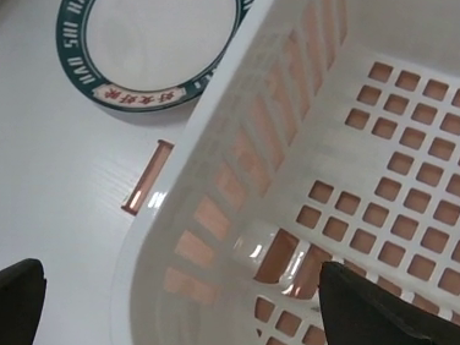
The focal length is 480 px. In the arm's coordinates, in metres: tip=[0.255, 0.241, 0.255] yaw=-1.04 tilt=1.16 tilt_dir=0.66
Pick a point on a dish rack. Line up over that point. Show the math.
Dish rack: at (381, 127)
Where the gripper would land: (274, 314)
Offset right in the image ≈ 0.088 m
Offset up in the image ≈ 0.140 m
Image right, in the arm's axes = (cos(yaw), sin(yaw)) = (cos(-1.04), sin(-1.04)) = (0.506, -0.862)
Image up, in the arm's axes = (-sin(yaw), cos(yaw)) = (0.862, 0.506)
Move = offset right × image right + offset up × image up = 0.088 × (0.506, -0.862) + 0.140 × (0.862, 0.506) = (0.165, -0.005) m
Target = tip + move = (0.255, 0.241) + (0.165, -0.005) = (0.420, 0.236) m
Distance to move = √(0.165² + (-0.005)²) = 0.165 m
Lined up to begin with (within 0.02 m)? 0.165 ≥ 0.02, so no
